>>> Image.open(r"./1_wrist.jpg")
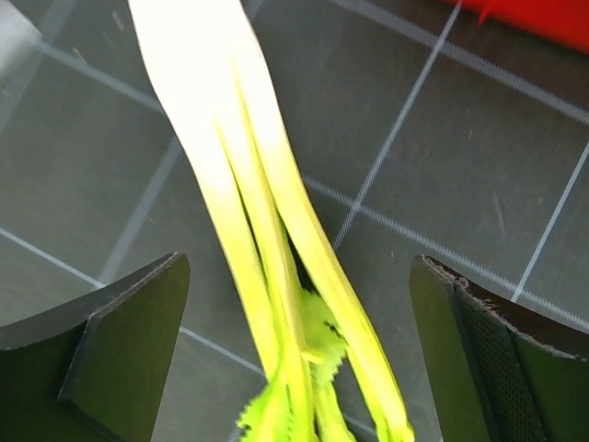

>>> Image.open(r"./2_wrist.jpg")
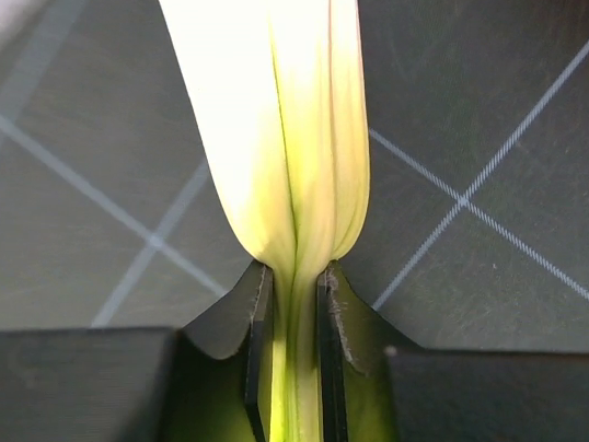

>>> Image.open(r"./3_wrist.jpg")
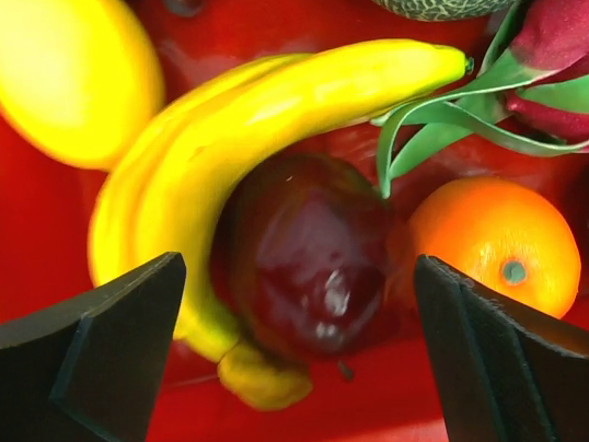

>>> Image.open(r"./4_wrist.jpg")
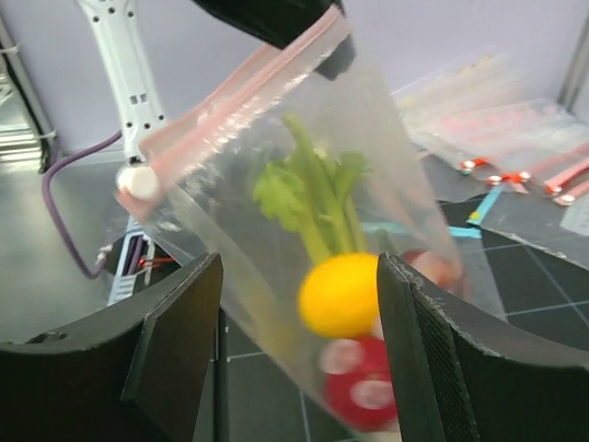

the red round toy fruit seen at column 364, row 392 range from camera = 276 millimetres
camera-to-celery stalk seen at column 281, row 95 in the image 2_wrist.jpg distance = 113 millimetres
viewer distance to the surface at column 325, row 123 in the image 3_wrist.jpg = 158 millimetres
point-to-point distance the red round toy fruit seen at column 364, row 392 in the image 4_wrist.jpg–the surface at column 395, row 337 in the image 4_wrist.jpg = 173 millimetres
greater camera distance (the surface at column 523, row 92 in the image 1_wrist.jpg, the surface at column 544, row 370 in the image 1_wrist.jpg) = the surface at column 523, row 92 in the image 1_wrist.jpg
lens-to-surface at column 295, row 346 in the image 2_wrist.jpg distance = 121 millimetres
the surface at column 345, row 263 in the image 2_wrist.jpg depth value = 211 millimetres
